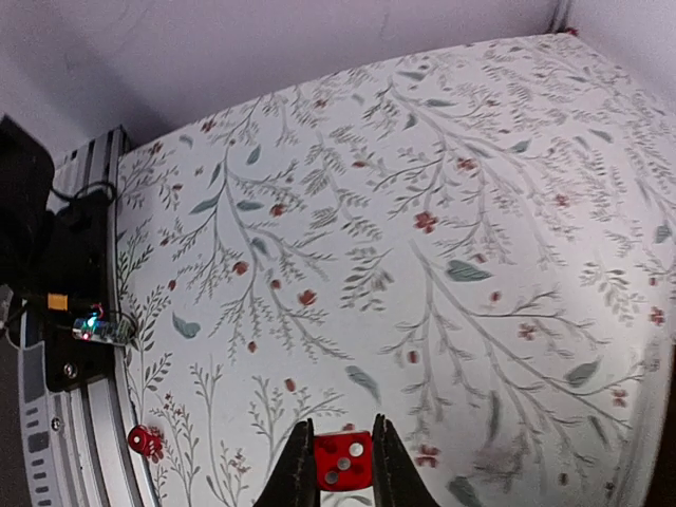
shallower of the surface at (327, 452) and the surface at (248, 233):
surface at (327, 452)
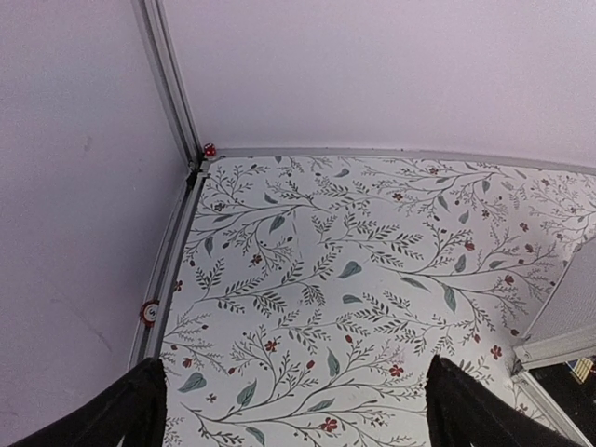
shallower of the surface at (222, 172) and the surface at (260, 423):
surface at (260, 423)
